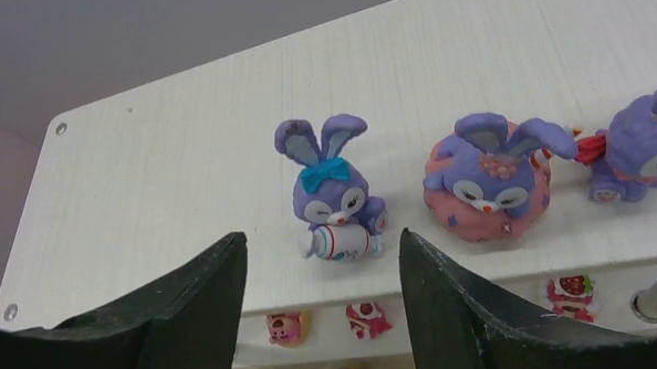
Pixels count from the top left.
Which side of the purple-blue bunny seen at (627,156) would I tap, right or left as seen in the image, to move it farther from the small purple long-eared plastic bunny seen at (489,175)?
left
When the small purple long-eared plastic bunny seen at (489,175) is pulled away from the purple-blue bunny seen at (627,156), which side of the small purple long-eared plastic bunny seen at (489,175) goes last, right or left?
right
